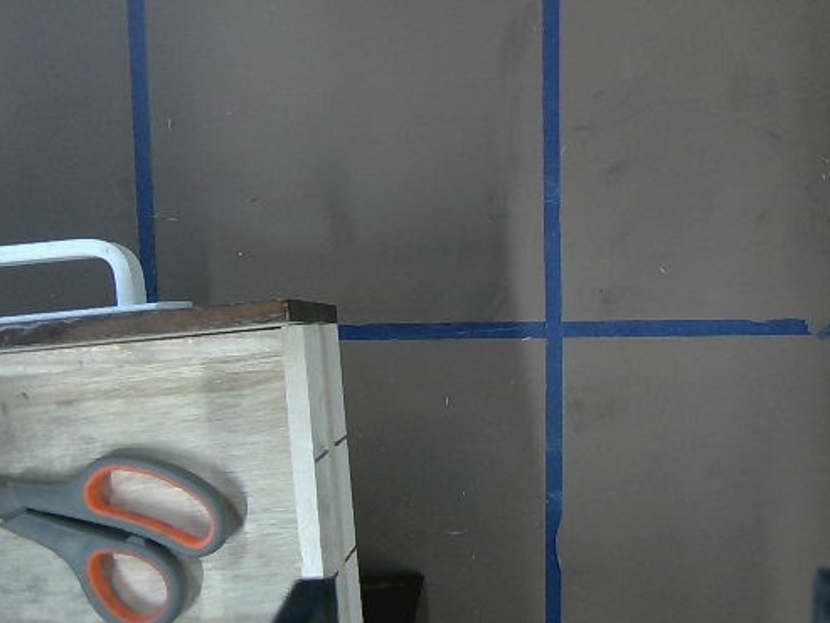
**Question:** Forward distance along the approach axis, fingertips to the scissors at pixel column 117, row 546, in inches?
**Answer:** 7 in

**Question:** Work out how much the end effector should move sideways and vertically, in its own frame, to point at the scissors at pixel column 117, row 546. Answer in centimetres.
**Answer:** left 19 cm, down 7 cm

